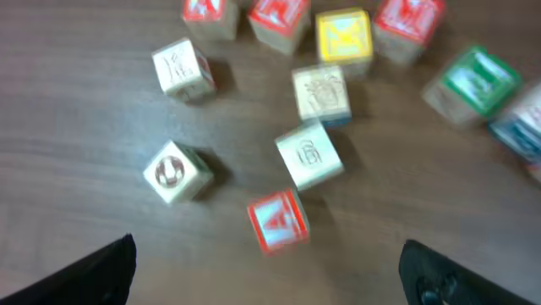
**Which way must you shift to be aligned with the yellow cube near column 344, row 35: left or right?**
Right.

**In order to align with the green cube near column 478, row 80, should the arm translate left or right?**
Right.

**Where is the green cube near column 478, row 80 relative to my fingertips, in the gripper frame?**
4.7 in right, 1.7 in up, 3.5 in forward.

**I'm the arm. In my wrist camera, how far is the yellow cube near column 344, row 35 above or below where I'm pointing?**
2.6 in up.

